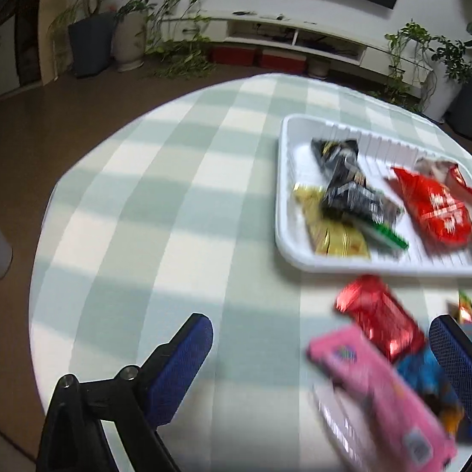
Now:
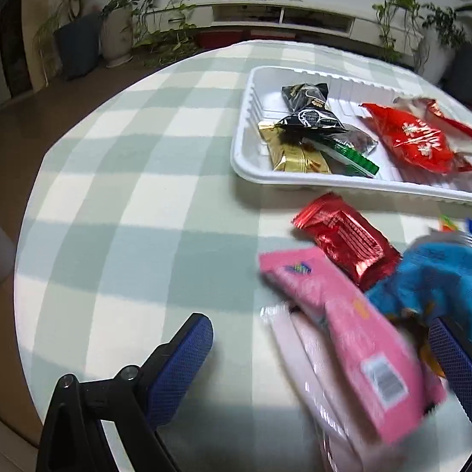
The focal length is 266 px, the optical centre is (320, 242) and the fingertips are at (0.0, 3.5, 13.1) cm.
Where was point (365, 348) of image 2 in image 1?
[404, 424]
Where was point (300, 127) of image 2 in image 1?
[343, 205]
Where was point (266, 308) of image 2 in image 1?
[313, 387]
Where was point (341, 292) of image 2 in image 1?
[383, 377]
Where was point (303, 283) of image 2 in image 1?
[352, 369]
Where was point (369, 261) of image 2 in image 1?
[400, 341]
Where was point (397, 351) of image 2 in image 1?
[426, 423]
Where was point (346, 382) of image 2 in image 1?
[383, 447]
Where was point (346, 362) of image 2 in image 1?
[388, 436]
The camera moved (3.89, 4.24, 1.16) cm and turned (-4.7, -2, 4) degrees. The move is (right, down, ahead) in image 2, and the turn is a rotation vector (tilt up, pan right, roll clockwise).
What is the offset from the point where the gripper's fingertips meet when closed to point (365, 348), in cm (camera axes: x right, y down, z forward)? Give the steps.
In image 1: (404, 424)
Lens distortion: too large to triangulate
Depth by eye ≈ 11.7 cm
Right of the camera ≈ 2.1 cm
Down from the camera ≈ 5.0 cm
Offset = (right, down, depth) − fingertips = (2.1, 5.0, 11.7) − (0.0, 3.5, 13.1) = (2.1, 1.5, -1.4) cm
Between the fingers? maybe
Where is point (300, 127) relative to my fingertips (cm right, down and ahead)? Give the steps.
In image 1: (343, 205)
Lens distortion: too large to triangulate
Depth by eye ≈ 19.8 cm
Right of the camera ≈ -1.6 cm
Down from the camera ≈ -9.2 cm
Offset = (right, down, depth) − fingertips = (-1.6, -9.2, 19.8) − (0.0, 3.5, 13.1) = (-1.6, -12.7, 6.7) cm
Between the fingers? no
